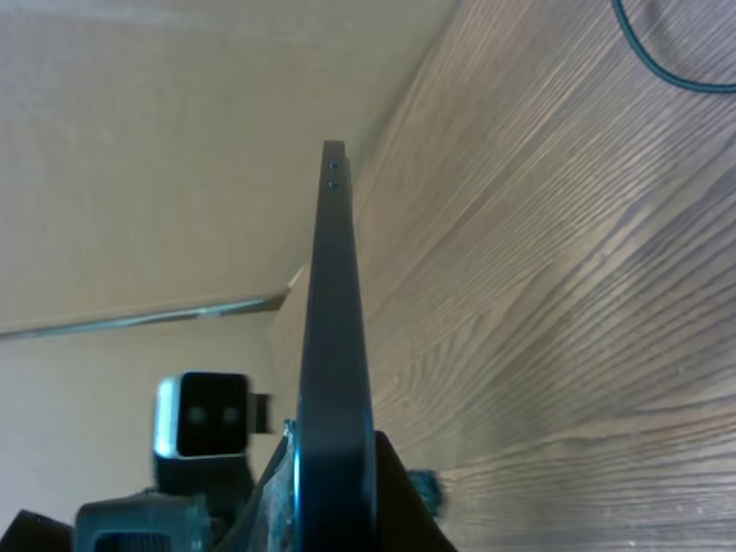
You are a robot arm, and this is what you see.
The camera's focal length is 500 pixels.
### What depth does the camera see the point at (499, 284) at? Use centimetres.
Close to 45.0 cm.

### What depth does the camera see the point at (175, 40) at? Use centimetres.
Roughly 40.7 cm from the viewpoint.

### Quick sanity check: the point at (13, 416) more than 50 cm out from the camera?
Yes

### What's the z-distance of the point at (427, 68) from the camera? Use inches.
Roughly 20.0 in.

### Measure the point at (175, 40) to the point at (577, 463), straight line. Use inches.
I get 18.6 in.

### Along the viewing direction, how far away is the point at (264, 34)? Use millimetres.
It's about 428 mm away.

